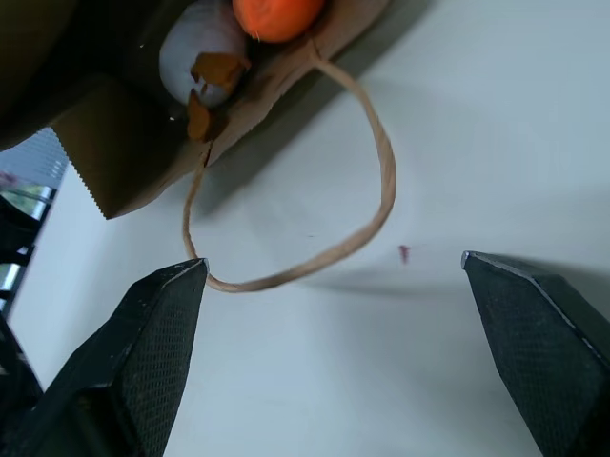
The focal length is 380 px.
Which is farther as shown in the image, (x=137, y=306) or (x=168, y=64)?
(x=168, y=64)

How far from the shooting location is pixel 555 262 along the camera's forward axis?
0.096 meters

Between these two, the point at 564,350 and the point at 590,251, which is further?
the point at 590,251

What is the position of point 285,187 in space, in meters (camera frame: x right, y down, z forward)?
(-0.007, -0.020, 0.180)

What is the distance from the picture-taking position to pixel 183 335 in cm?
8.3

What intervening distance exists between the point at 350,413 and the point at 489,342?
52mm

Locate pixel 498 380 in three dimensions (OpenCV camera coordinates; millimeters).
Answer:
(47, 36, 88)

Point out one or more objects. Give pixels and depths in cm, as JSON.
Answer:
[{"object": "white egg toy", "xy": [194, 52], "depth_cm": 19.8}]

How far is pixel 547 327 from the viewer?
68mm

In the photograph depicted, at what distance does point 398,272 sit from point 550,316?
56 mm

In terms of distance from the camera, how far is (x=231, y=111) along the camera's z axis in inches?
7.88

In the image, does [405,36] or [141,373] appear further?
[405,36]

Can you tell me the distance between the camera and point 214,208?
221 mm

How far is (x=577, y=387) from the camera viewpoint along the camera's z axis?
0.061 meters

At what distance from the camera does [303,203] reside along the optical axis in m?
0.165

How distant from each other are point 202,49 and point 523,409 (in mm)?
204

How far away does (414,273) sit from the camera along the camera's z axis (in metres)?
0.118
